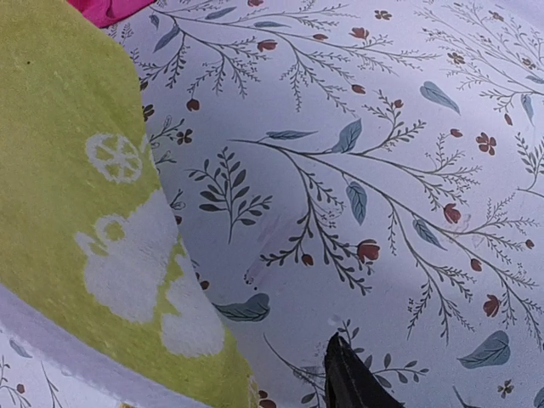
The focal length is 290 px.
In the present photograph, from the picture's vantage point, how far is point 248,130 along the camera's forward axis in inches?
6.74

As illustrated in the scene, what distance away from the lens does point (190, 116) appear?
182 mm

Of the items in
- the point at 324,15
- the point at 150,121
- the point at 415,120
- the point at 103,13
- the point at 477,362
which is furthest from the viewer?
the point at 103,13

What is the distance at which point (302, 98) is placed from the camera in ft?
0.577

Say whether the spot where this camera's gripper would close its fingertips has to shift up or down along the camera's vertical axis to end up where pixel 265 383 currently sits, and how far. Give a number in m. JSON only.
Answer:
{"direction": "down", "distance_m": 0.034}

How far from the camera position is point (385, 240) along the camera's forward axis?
13.8 cm

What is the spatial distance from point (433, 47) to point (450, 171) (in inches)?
4.51

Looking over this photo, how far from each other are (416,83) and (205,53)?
16.0 centimetres

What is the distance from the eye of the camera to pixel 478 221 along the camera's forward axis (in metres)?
0.133

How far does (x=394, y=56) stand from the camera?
0.183m

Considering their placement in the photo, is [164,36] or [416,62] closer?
[416,62]

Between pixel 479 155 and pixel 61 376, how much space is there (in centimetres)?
29.8

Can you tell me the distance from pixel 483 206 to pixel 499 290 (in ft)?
0.157

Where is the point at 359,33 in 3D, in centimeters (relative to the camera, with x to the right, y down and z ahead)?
(6.8, -13.3, 19.5)

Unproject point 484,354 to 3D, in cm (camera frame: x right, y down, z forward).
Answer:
(10.9, 7.9, 10.7)

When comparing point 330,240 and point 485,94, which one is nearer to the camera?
point 330,240

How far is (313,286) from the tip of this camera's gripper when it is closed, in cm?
4.6

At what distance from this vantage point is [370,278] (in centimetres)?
13.2

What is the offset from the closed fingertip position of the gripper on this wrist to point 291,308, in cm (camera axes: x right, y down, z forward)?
(0.7, -0.2, 3.8)

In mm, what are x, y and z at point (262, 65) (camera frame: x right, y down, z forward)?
(-8, -98, 192)

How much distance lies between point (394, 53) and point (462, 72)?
0.056m

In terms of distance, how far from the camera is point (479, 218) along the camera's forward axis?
0.439 feet

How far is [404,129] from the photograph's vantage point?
15.9 centimetres

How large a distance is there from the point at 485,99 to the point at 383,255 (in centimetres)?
14.4

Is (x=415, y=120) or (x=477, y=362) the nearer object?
(x=477, y=362)

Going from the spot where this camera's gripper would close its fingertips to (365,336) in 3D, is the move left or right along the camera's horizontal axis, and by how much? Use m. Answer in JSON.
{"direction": "right", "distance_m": 0.042}

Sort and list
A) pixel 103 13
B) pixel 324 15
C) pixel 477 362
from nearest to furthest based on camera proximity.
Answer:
pixel 477 362 → pixel 324 15 → pixel 103 13
